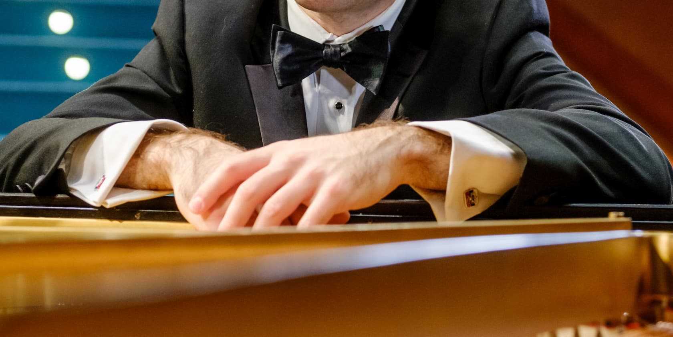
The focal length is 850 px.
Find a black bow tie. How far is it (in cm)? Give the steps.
Pixel: (333, 56)
Edge pixels: (271, 56), (387, 58)
Size in the image = √((387 - 271)² + (58 - 56)²) = 116 px
Real size ≈ 11.5 cm
Depth = focal length · real size / size in the image = 850 · 11.5 / 116 = 84.3 cm
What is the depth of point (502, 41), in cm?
84.8
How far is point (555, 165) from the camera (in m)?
0.575
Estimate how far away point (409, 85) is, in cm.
86.4
